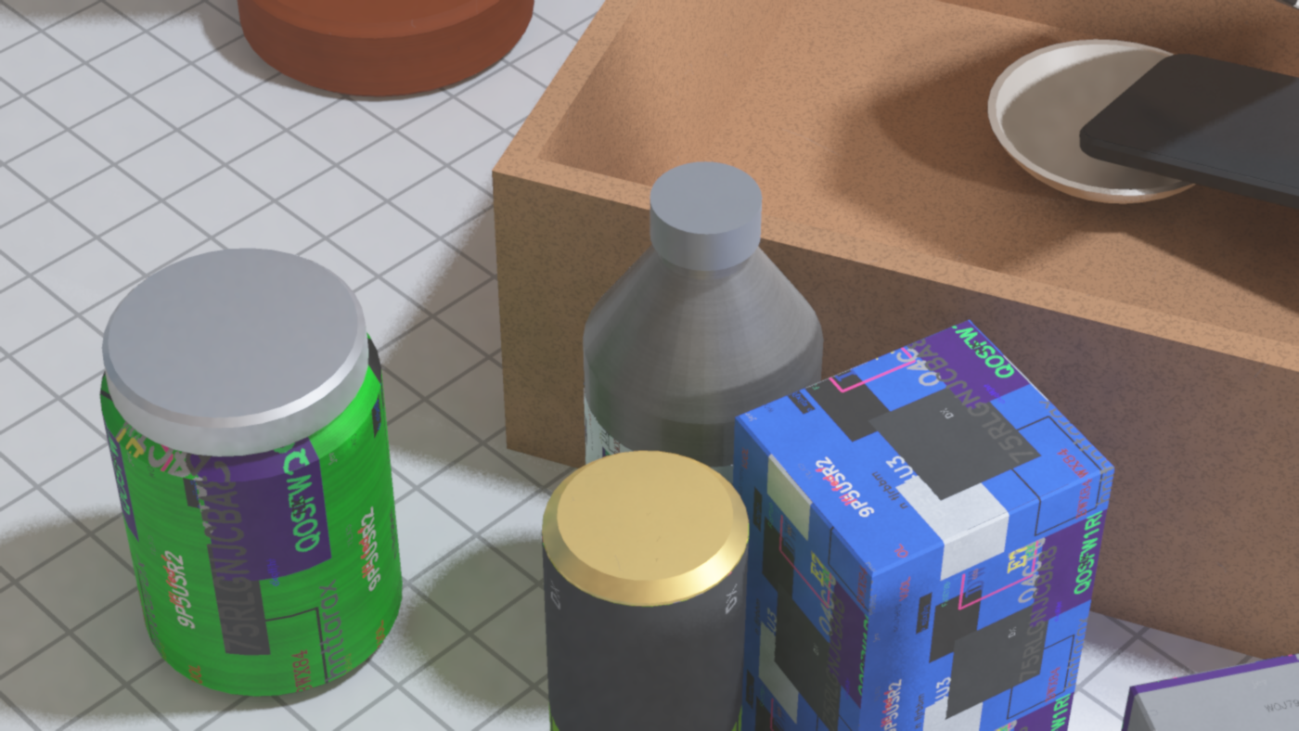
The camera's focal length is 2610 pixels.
Prompt: Along the viewing direction, how far away is the box at column 917, row 546?
Response: Roughly 660 millimeters.

Prompt: Can you tell how far the jar at column 253, row 469 is from the camera?
Response: It's 722 millimeters away.

Prompt: Not the pixel distance, the real one: how far is pixel column 670, row 305 from pixel column 824, row 717?
Response: Best guess: 120 millimeters.

